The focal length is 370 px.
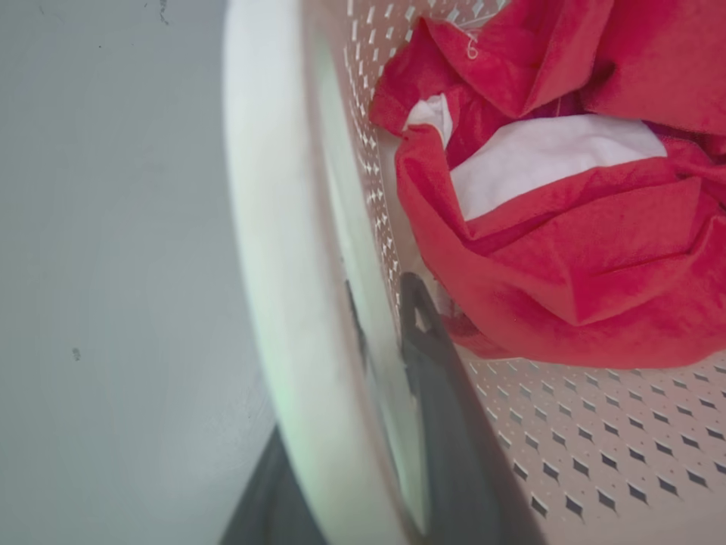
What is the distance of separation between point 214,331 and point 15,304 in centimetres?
24.7

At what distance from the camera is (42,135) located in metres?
0.457

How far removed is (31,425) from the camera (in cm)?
45.7

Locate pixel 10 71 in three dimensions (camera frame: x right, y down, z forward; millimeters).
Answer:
(-436, -248, 460)

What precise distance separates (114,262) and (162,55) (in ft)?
0.823

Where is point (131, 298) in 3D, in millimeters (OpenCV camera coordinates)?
(-267, 30, 449)

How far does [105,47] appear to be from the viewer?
17.74 inches

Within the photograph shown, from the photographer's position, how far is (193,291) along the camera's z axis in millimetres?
444

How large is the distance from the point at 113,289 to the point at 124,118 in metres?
0.202

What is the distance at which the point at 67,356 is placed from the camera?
1.495 feet

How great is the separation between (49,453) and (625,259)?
0.619 meters

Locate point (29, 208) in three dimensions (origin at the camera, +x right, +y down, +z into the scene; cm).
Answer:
(-39.8, -7.6, 45.9)

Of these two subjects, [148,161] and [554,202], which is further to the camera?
[148,161]

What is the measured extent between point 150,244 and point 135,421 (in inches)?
8.16

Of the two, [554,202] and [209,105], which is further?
[209,105]

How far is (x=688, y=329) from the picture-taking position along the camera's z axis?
0.649ft

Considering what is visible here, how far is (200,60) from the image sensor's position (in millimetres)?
442

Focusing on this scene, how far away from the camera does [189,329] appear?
44.5 cm

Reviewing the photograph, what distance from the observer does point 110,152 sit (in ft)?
1.478
